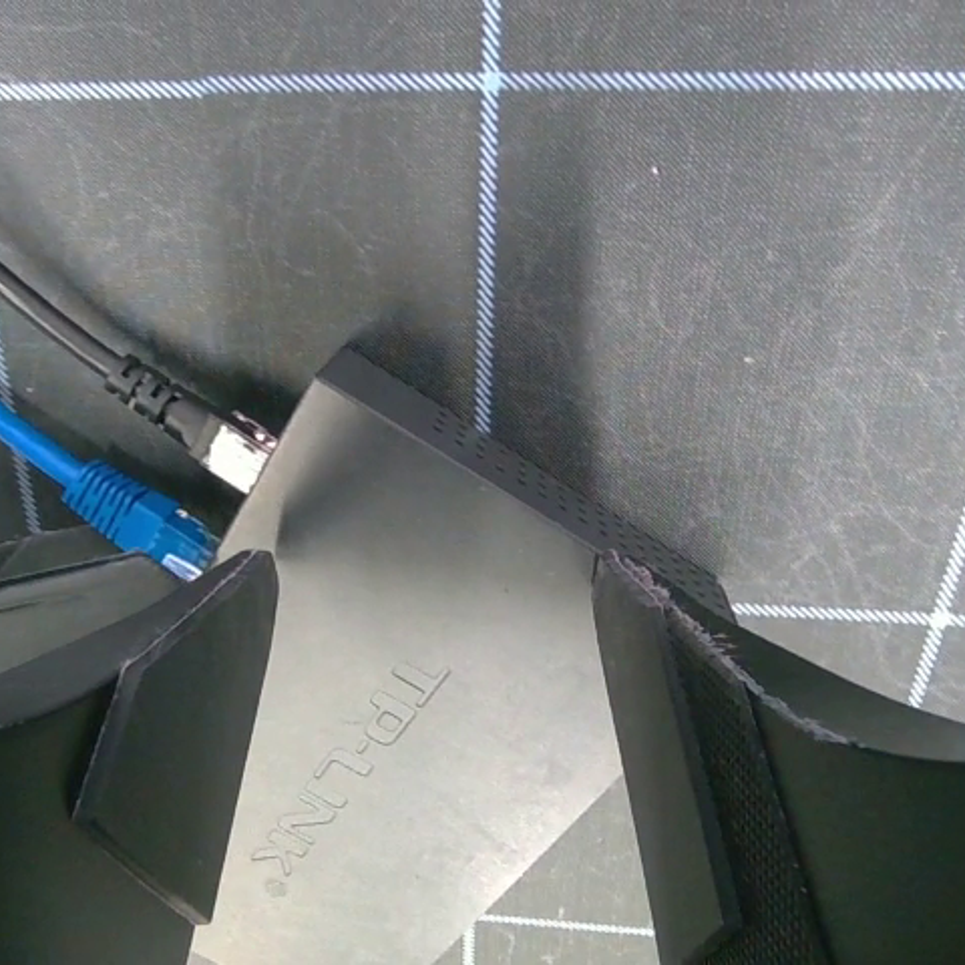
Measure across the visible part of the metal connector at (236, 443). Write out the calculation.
True size ≈ 1.3 cm
Edge pixels: (218, 476), (250, 420)
Size in pixels = √((250 - 218)² + (476 - 420)²) = 64 px
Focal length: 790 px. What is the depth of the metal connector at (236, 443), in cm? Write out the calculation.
Distance = focal length × true size / size in pixels = 790 × 1.3 / 64 = 16.0 cm
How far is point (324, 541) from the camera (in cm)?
15.3
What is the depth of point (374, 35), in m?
0.142
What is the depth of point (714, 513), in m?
0.171
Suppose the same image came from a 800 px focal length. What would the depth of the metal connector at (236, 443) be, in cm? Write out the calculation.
Distance = focal length × true size / size in pixels = 800 × 1.3 / 64 = 16.2 cm
